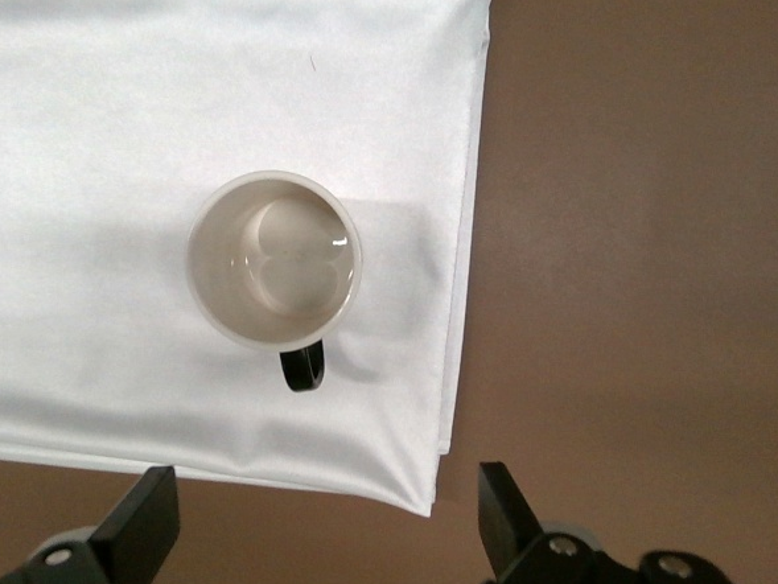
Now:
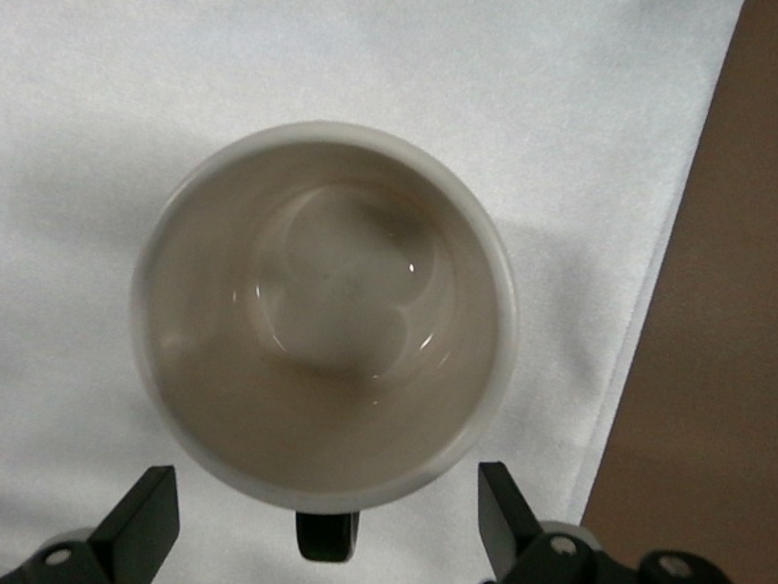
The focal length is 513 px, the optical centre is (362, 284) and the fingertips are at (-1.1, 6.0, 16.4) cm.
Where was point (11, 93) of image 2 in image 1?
[85, 180]
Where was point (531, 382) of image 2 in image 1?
[412, 290]
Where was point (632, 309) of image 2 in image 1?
[456, 238]
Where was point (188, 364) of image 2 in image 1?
[216, 299]
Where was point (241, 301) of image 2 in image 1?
[238, 273]
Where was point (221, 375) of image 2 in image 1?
[234, 306]
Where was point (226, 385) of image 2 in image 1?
[237, 311]
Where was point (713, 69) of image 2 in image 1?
[468, 100]
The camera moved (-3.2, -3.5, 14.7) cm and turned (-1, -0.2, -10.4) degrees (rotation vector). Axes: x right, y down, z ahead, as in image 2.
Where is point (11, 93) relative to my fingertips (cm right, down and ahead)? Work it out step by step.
Match in image 1: (85, 180)
Lens distortion: small
With the camera's turn undone = (85, 180) rotated by (1, 0.2, 10.4) degrees = (110, 123)
Disparity in x = 110 - 11 = 99 px
Pixels from centre = 110 - 362 = -252 px
Depth = (focal length * move right - pixels from centre * move ahead) / disparity = (513 * (-3.2) - (-252) * 14.7) / 99 = (-1641.6 - (-3704.4)) / 99 = 2062.8 / 99 = 20.8 cm
Right of the camera ≈ -14.4 cm
Down from the camera ≈ -7.9 cm
Offset = (right, down, depth) - fingertips = (-14.4, -7.9, 20.8) - (-1.1, 6.0, 16.4) = (-13.3, -13.9, 4.4) cm
Between the fingers? no
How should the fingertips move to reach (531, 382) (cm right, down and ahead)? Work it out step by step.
Match in image 1: (412, 290)
Lens distortion: small
With the camera's turn undone = (412, 290) rotated by (1, 0.2, 10.4) degrees = (413, 290)
Disparity in x = 413 - 531 = -118 px
Pixels from centre = 413 - 362 = 51 px
Depth = (focal length * move right - pixels from centre * move ahead) / disparity = (513 * (-3.2) - 51 * 14.7) / (-118) = (-1641.6 - 749.7) / (-118) = -2391.3 / (-118) = 20.3 cm
Right of the camera = (x - centre x) * depth / focal length = (531 - 362) * 20.3 / 513 = 6.7 cm
Down from the camera = (y - centre y) * depth / focal length = (382 - 284) * 20.3 / 513 = 3.9 cm
Offset = (right, down, depth) - fingertips = (6.7, 3.9, 20.3) - (-1.1, 6.0, 16.4) = (7.8, -2.1, 3.9) cm
Between the fingers? no
